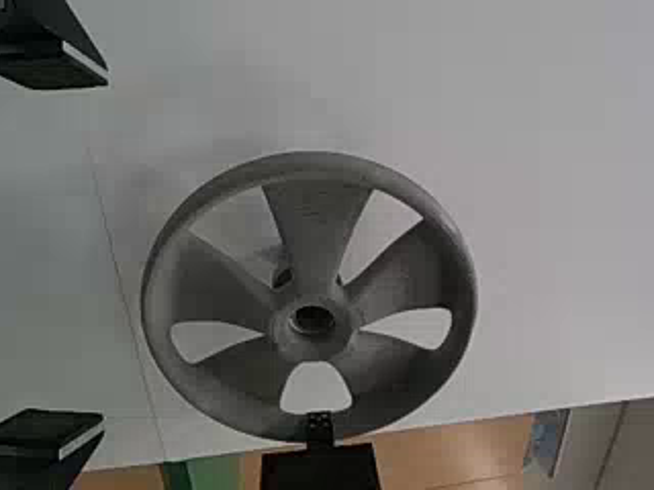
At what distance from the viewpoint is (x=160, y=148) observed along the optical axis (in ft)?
1.364

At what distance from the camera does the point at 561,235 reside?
20.70 inches

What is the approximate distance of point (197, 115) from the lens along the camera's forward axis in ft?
1.338

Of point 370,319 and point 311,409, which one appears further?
point 311,409

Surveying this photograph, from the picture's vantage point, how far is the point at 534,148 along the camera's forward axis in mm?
472

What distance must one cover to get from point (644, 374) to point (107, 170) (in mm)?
769

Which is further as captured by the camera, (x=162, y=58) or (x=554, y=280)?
(x=554, y=280)

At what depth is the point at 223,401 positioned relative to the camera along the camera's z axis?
0.424 m

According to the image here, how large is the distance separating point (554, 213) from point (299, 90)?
1.058 feet

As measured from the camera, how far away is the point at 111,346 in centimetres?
50.1

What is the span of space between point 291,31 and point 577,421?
2.079m

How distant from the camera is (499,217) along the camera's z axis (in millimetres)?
502

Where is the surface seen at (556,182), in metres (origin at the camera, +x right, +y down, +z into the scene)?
(0.255, -0.069, 0.494)

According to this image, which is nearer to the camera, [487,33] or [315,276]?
[315,276]

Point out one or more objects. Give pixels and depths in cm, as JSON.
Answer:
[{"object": "wheel", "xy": [313, 219], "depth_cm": 33.0}]

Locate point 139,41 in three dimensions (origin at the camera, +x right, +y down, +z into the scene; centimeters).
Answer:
(-16.1, -17.5, 37.5)

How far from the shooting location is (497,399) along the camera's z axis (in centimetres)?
63.2

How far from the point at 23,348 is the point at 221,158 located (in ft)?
1.043
